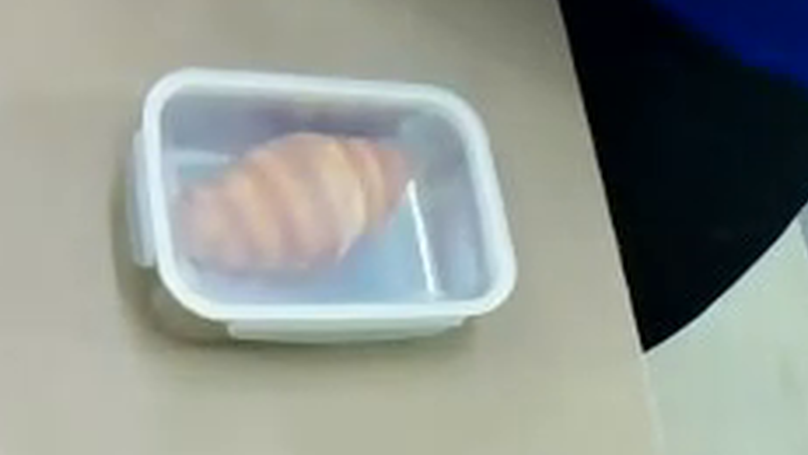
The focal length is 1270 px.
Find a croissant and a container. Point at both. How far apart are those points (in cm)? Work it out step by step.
Croissant: at (302, 197), depth ≈ 63.7 cm
Container: at (428, 267), depth ≈ 69.3 cm
Offset in the image plane ≈ 7.2 cm
Depth offset = 69.3 − 63.7 = 5.6 cm
Total distance = √(offset in the image plane² + depth offset²) = √(7.2² + 5.6²) = 9.1 cm
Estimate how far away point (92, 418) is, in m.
0.583
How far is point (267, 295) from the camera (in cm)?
65.0
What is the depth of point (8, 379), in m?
0.571
